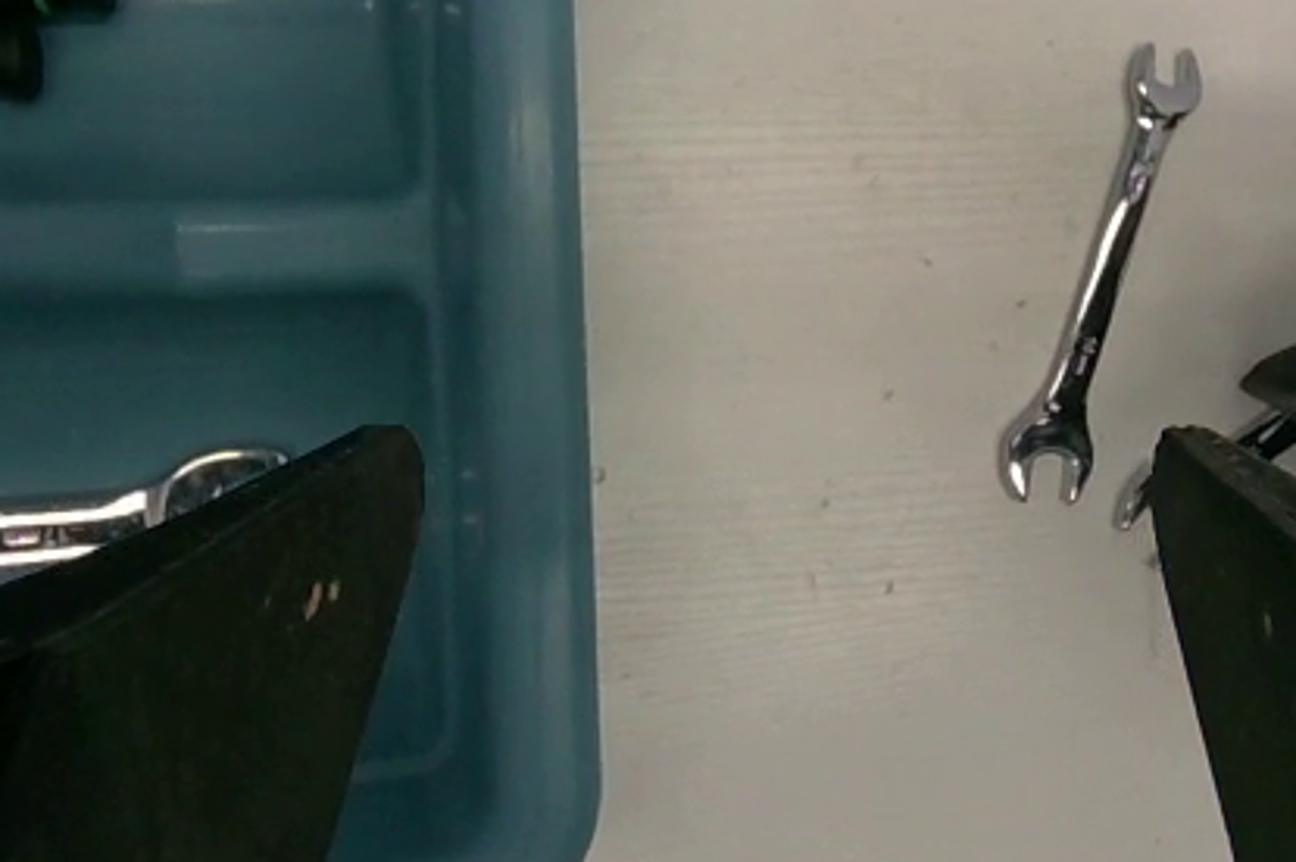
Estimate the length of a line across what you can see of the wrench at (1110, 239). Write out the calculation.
Physical size ≈ 12.2 cm
Edges: (1047, 454), (1158, 76)
Apparent size = √((1158 − 1047)² + (454 − 76)²) = 394 px
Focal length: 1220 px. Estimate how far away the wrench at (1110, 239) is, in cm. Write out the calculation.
Depth = focal length × physical size / apparent size = 1220 × 12.2 / 394 = 37.8 cm
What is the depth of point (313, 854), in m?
0.120
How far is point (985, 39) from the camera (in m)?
0.363
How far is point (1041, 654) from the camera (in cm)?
36.7
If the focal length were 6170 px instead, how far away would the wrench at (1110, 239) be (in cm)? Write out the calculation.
Depth = focal length × physical size / apparent size = 6170 × 12.2 / 394 = 191.1 cm
